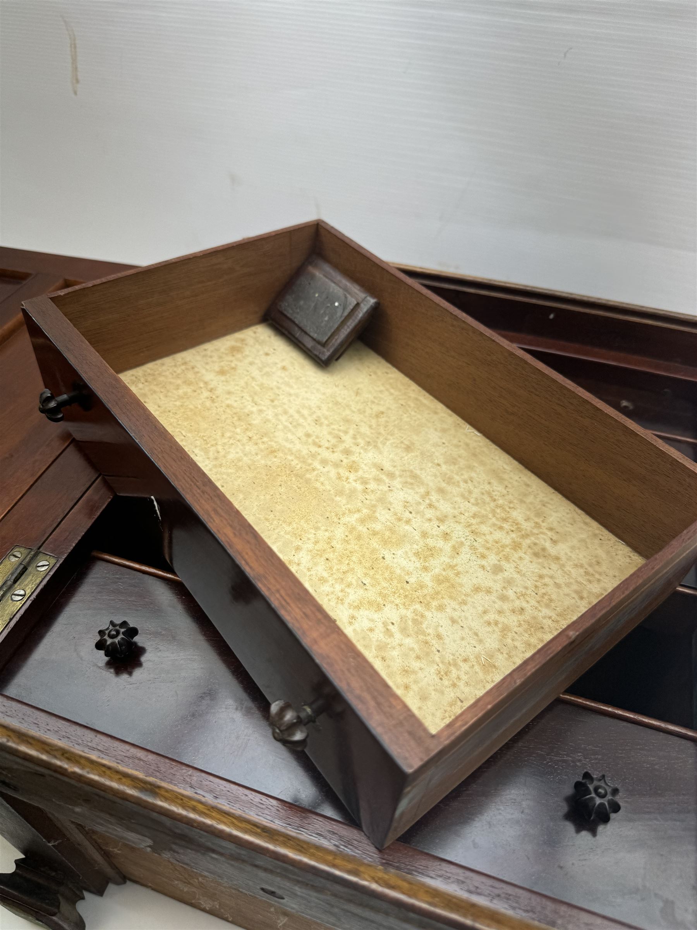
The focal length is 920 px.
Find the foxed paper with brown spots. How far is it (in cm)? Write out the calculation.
Position in the image: (386, 510)
Endpoints: (170, 357), (557, 632)
Size in pixels = sqrt((557 - 170)^2 + (632 - 357)^2) = 475 px
Physical size ≈ 23.0 cm
Depth = focal length * physical size / size in pixels = 920 * 23.0 / 475 = 44.5 cm
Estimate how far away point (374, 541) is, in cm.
43.0
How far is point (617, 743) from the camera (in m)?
0.380
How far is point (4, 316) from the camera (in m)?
0.533
